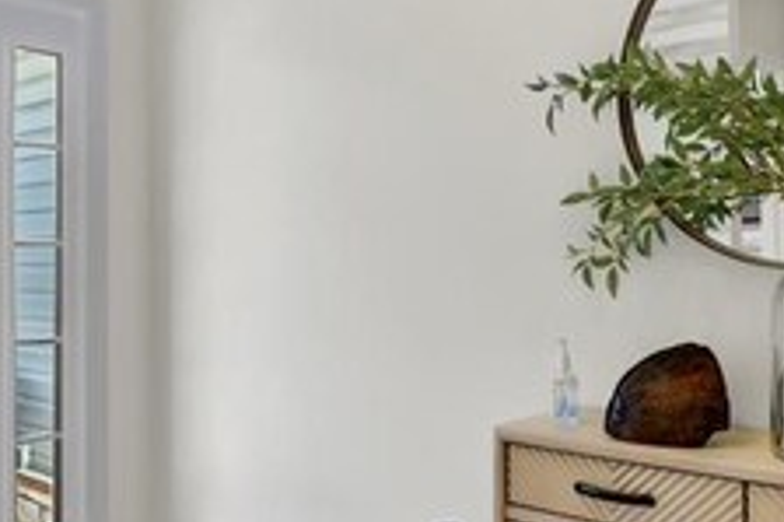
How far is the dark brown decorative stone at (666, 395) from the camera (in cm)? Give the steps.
Edge pixels: (603, 411), (731, 411)
True size ≈ 25.0 cm
Size in the image = 731 - 603 = 128 px
Focal length ≈ 920 px
Depth = focal length · true size / size in the image = 920 · 25.0 / 128 = 179.7 cm
